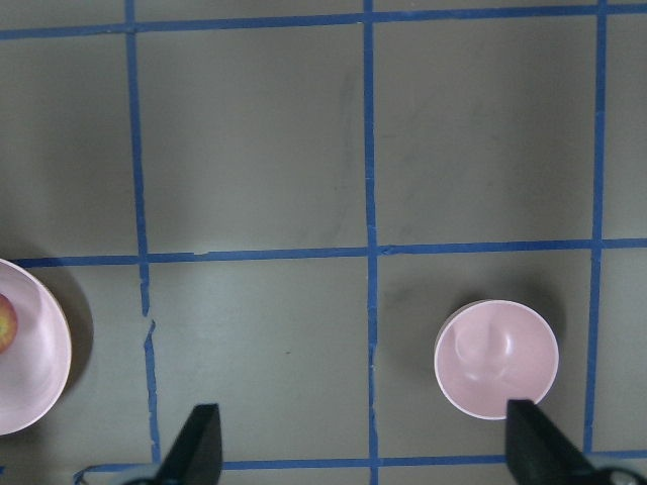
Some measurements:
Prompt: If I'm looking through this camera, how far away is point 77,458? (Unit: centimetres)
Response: 52cm.

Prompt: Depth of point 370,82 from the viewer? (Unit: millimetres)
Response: 472mm.

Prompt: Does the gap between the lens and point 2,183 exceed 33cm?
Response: Yep.

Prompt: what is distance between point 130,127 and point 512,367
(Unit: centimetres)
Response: 47cm.

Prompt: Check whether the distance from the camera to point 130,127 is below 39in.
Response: Yep.

